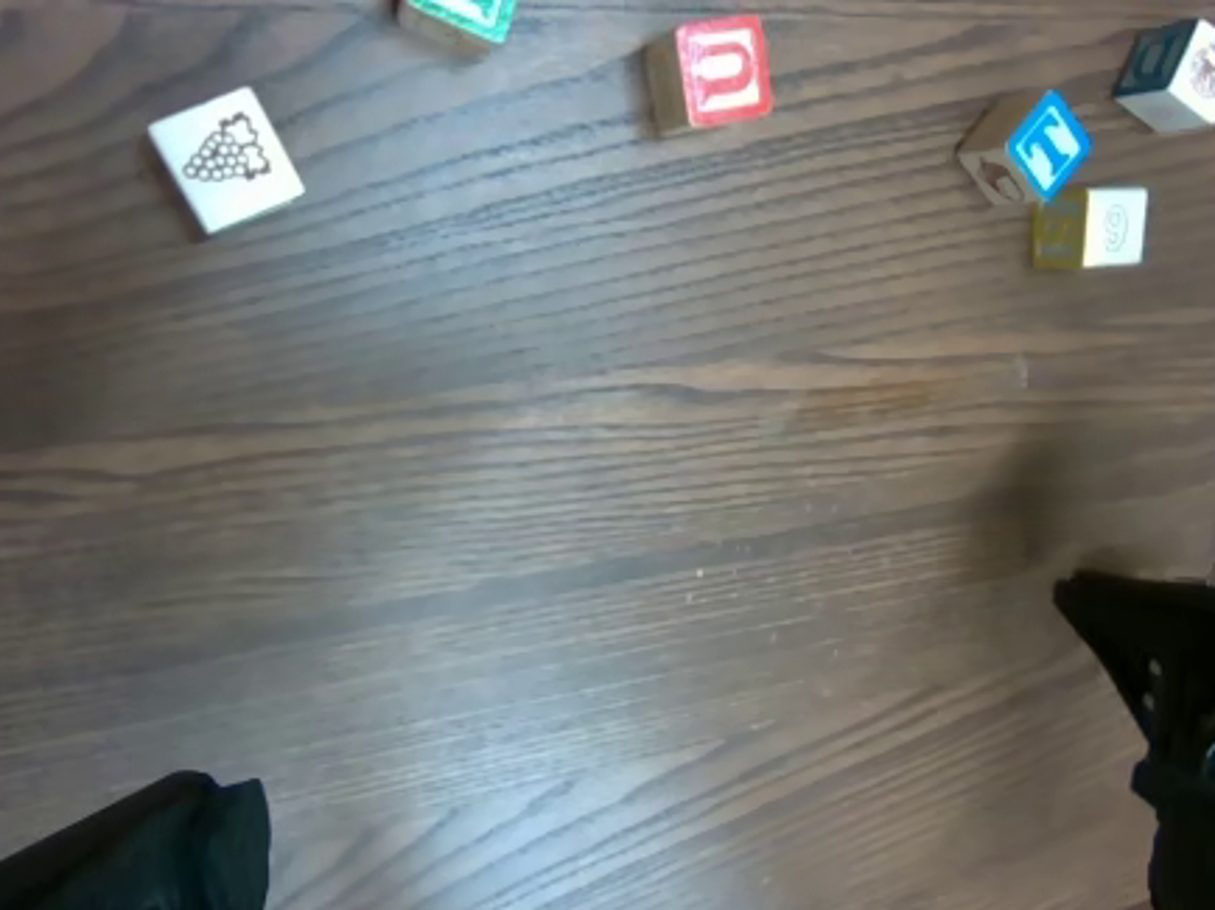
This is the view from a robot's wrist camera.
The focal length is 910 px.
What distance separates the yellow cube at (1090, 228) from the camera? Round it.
14 inches.
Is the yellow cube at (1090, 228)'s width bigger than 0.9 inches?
Yep.
